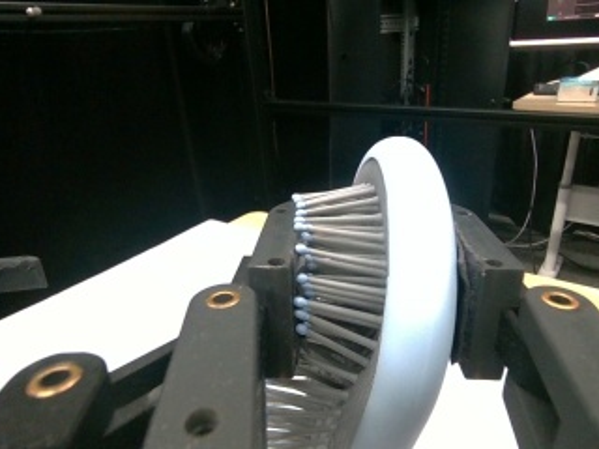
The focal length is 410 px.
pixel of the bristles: (337, 272)
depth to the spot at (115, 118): 4.1 feet.
